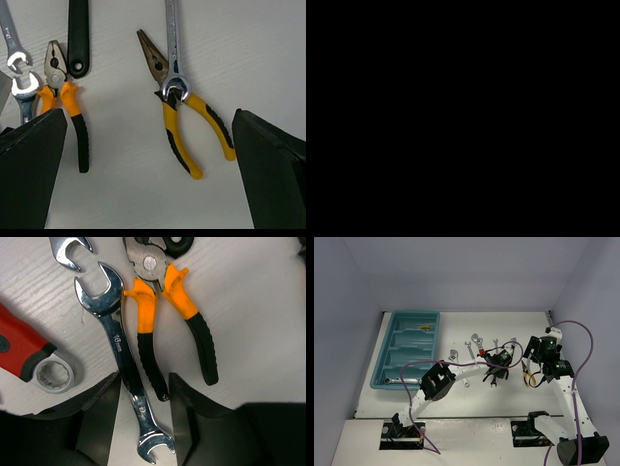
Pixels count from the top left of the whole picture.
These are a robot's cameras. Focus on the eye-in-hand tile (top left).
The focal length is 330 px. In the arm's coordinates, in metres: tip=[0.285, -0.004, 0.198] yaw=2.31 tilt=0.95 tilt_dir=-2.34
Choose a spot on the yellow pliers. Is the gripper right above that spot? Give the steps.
Yellow pliers: pixel (171, 123)
Spot straight below the gripper: (167, 108)
Offset right in the image: about 0.004 m
Offset up in the image: about -0.015 m
Image right, in the arm's axes = (cos(yaw), sin(yaw)) = (cos(2.31), sin(2.31)) = (-0.674, 0.739)
Image up, in the arm's axes = (-sin(yaw), cos(yaw)) = (-0.739, -0.674)
Move = offset right * image right + offset up * image up = 0.004 * (-0.674, 0.739) + (-0.015) * (-0.739, -0.674) = (0.008, 0.013) m
New position = tip + move = (0.285, -0.004) + (0.008, 0.013) = (0.293, 0.009) m
Length of the move = sqrt(0.008^2 + 0.013^2) = 0.015 m
Lined up (within 0.02 m)? 0.015 < 0.02, so yes
